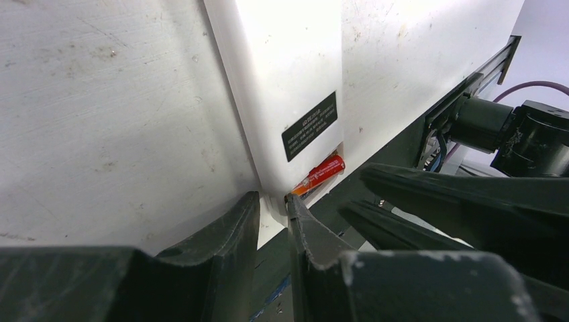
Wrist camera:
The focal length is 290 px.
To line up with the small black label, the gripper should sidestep right.
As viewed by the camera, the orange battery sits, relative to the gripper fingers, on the right.
